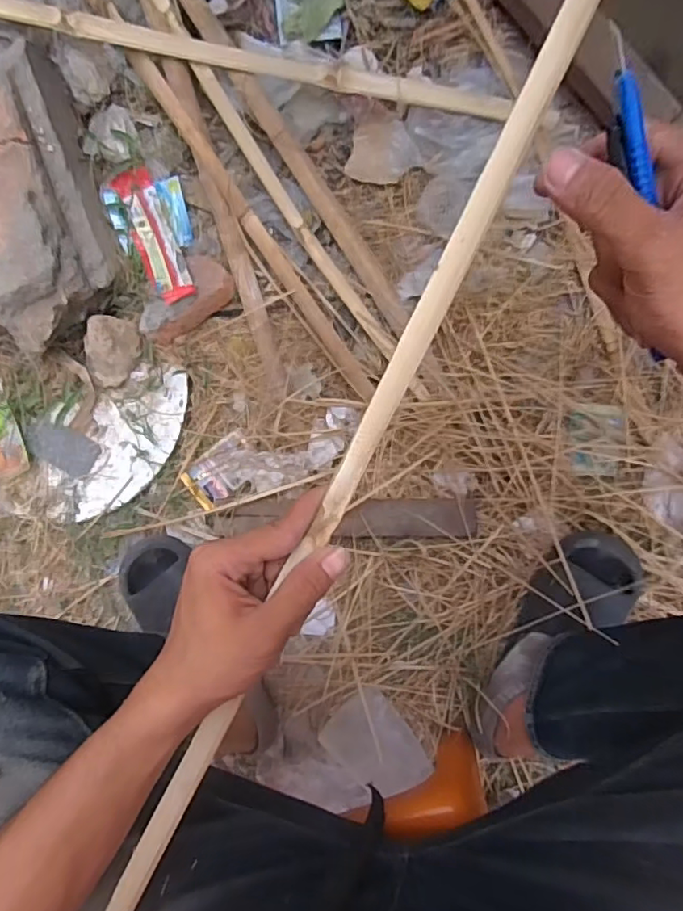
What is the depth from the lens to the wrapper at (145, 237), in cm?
79.0
